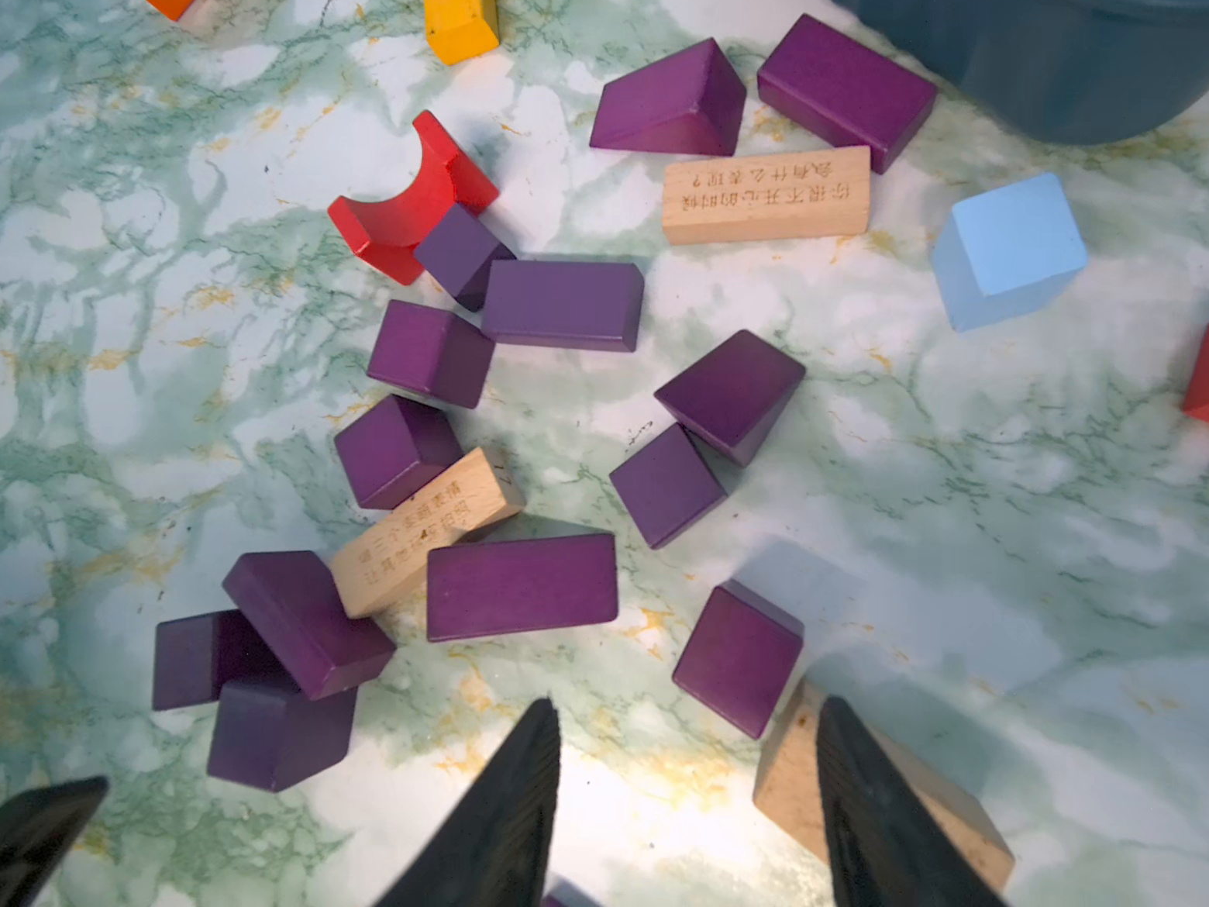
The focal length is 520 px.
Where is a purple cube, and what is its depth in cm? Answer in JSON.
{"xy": [739, 656], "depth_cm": 15.0}
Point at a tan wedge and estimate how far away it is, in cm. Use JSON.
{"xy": [785, 771], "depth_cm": 14.2}
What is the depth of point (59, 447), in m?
0.261
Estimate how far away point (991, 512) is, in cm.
16.9
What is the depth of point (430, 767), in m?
0.191
